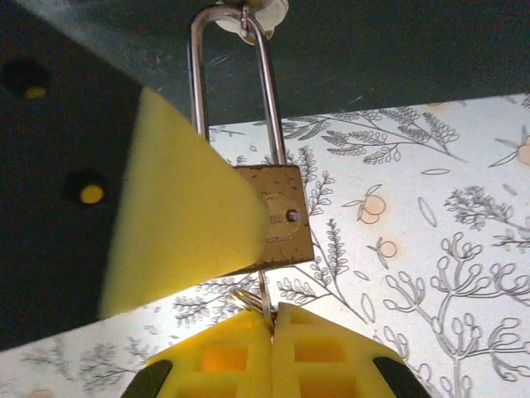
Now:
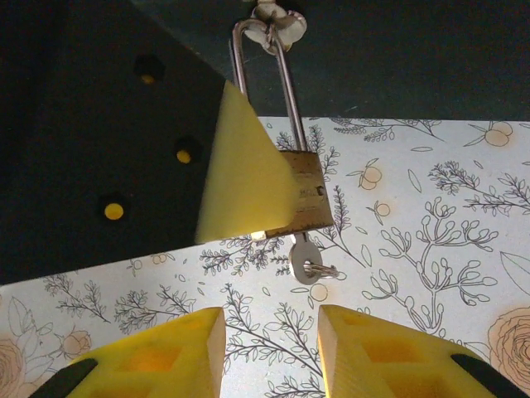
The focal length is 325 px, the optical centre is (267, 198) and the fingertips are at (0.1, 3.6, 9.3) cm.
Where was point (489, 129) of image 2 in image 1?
[522, 144]
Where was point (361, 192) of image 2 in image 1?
[361, 227]
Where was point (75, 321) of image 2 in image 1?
[37, 378]
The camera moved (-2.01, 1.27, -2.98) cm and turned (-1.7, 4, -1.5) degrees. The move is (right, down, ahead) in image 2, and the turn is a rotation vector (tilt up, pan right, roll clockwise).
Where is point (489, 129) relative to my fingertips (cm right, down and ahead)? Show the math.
Same point in image 1: (522, 144)
Lens distortion: small
Corrected for the turn = (522, 144) rotated by (1.7, -4, 1.5) degrees = (490, 143)
Disparity in y = 143 - 129 = 14 px
Pixels from centre = 143 - 198 = -55 px
Depth = (focal length · move down - pixels from centre · move ahead) / disparity = (325 · 1.27 - (-55) · (-2.98)) / 14 = (412.75 - 163.9) / 14 = 248.85 / 14 = 17.8 cm
Right of the camera ≈ 12.4 cm
Down from the camera ≈ -3.8 cm
From the fingertips = (right, down, depth) - fingertips = (12.4, -3.8, 17.8) - (0.1, 3.6, 9.3) = (12.3, -7.4, 8.5) cm
Is that point where the fingertips would close? no
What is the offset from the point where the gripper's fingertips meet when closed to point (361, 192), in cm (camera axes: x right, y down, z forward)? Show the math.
Same point in image 1: (361, 227)
Lens distortion: small
Corrected for the turn = (361, 227) rotated by (1.7, -4, 1.5) degrees = (336, 219)
Disparity in y = 219 - 192 = 27 px
Pixels from centre = 219 - 198 = 21 px
Depth = (focal length · move down - pixels from centre · move ahead) / disparity = (325 · 1.27 - 21 · (-2.98)) / 27 = (412.75 - (-62.58)) / 27 = 475.33 / 27 = 17.6 cm
Right of the camera = (x - centre x) · depth / focal length = (361 - 267) · 17.6 / 325 = 5.1 cm
Down from the camera = (y - centre y) · depth / focal length = (192 - 198) · 17.6 / 325 = -0.3 cm
From the fingertips = (right, down, depth) - fingertips = (5.1, -0.3, 17.6) - (0.1, 3.6, 9.3) = (5.0, -3.9, 8.3) cm
Is that point where the fingertips would close? no
